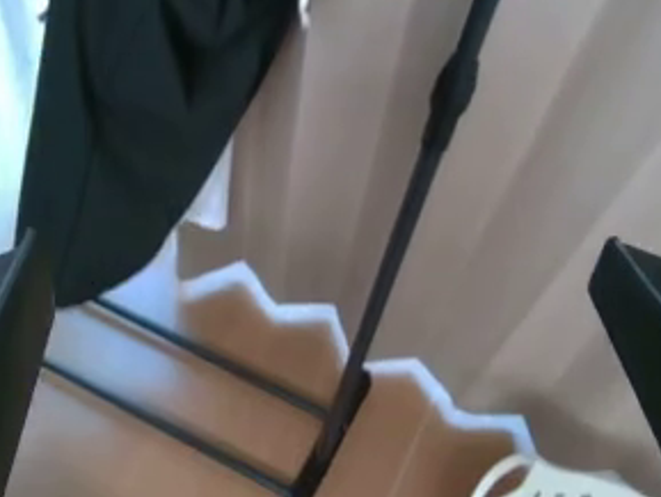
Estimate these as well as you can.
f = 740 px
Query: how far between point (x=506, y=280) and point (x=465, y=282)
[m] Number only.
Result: 0.07
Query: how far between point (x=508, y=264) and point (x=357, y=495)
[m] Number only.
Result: 0.47
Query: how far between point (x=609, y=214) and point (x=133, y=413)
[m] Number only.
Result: 0.82
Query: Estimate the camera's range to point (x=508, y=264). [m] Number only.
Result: 1.16
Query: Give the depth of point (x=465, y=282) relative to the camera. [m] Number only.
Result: 1.22
